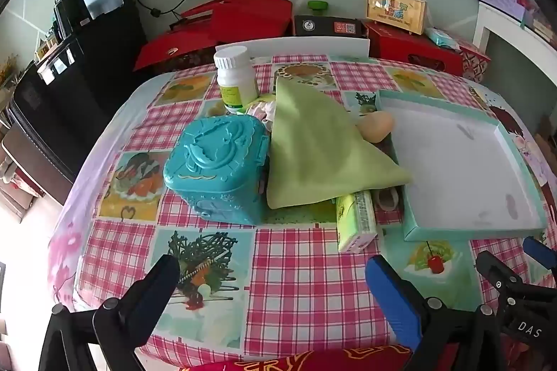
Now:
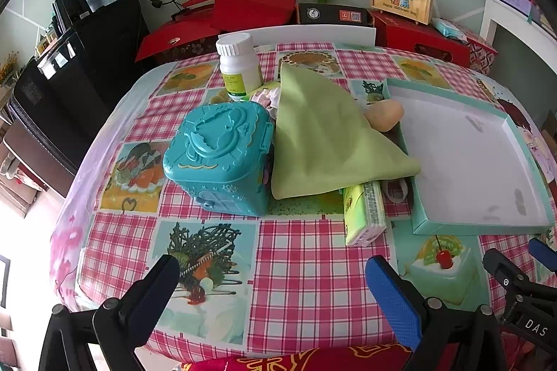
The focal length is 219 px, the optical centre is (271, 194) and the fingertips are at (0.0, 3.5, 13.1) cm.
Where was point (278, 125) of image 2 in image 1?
[273, 138]
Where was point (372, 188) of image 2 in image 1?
[363, 197]
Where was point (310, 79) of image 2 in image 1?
[304, 92]
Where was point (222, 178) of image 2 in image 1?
[220, 188]
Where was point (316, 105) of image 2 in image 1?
[309, 118]
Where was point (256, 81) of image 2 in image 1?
[252, 93]
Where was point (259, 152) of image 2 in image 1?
[255, 163]
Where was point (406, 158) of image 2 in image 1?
[396, 168]
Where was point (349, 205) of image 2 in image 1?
[341, 214]
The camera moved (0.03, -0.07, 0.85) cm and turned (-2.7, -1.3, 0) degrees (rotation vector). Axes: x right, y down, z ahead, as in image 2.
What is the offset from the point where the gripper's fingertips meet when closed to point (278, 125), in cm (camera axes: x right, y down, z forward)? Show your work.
Match in image 1: (273, 138)
Lens distortion: small
Corrected for the turn = (273, 138) rotated by (2.7, 1.3, 0) degrees = (278, 127)
Disparity in y = 127 - 125 = 2 px, too small to triangulate
Estimated depth ≈ 16.1 cm
Right of the camera = (x - centre x) · depth / focal length = (278 - 271) · 16.1 / 219 = 0.5 cm
Down from the camera = (y - centre y) · depth / focal length = (125 - 194) · 16.1 / 219 = -5.1 cm
Offset = (right, down, depth) - fingertips = (0.5, -5.1, 16.1) - (0.0, 3.5, 13.1) = (0.5, -8.6, 3.0) cm
Between the fingers? no
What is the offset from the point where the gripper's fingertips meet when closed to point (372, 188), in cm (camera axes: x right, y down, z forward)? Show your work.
Match in image 1: (363, 197)
Lens distortion: small
Corrected for the turn = (363, 197) rotated by (2.7, 1.3, 0) degrees = (369, 187)
Disparity in x = 369 - 372 = -3 px, too small to triangulate
Estimated depth ≈ 15.8 cm
Right of the camera ≈ 7.9 cm
Down from the camera ≈ -0.5 cm
Offset = (right, down, depth) - fingertips = (7.9, -0.5, 15.8) - (0.0, 3.5, 13.1) = (7.9, -4.0, 2.7) cm
Between the fingers? no
